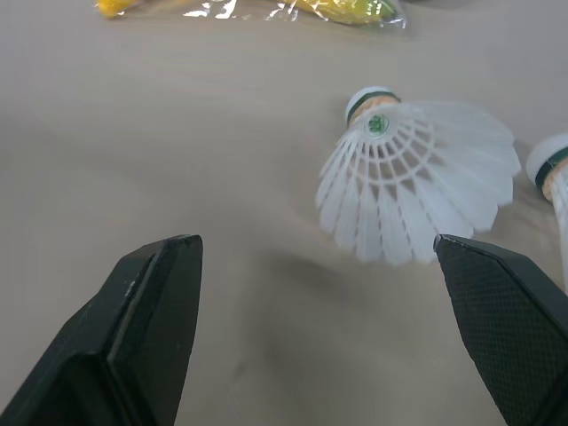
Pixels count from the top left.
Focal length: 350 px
The actual distance between the surface at (x=439, y=150) and the surface at (x=343, y=326) is close to four inches.
The actual distance between the surface at (x=376, y=119) and the surface at (x=237, y=17) is close to seven inches.
The distance from the camera to the surface at (x=343, y=326) is five inches.
Between the surface at (x=505, y=343) and the surface at (x=105, y=27), the more distant from the lens is the surface at (x=105, y=27).
Of the surface at (x=237, y=17) and the surface at (x=295, y=220), the camera is farther from the surface at (x=237, y=17).
The camera sees the surface at (x=376, y=119) at a depth of seven inches.
